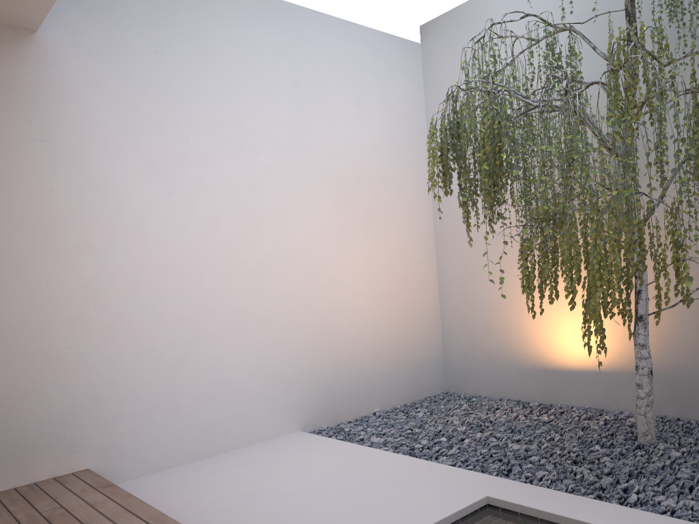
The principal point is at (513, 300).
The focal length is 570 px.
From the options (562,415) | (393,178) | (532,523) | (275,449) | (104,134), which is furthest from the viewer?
(393,178)

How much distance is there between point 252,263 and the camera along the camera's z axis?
405cm

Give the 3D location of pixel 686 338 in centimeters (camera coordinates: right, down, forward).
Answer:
(117, 25, 382)

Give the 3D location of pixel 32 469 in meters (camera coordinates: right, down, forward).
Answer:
(-2.58, 0.92, 3.12)

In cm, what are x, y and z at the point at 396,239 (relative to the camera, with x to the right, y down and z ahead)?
(-101, -53, 501)

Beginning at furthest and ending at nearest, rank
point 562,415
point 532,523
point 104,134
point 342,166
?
point 342,166 → point 562,415 → point 104,134 → point 532,523

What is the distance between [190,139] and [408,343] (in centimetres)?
230

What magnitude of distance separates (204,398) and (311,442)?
29.7 inches

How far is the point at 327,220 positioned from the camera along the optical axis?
14.8 feet

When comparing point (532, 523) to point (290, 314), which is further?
point (290, 314)

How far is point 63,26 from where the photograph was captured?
128 inches

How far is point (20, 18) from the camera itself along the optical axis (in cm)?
300

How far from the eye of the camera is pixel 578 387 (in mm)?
4422

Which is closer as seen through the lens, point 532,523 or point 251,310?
point 532,523

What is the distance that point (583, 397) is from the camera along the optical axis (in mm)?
4398

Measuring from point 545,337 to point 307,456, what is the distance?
1.95m

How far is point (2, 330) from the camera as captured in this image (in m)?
3.03

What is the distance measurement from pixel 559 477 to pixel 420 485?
72cm

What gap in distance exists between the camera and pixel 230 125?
3941mm

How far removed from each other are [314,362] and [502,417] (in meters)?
1.51

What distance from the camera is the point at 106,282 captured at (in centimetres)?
339

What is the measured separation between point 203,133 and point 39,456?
2131mm
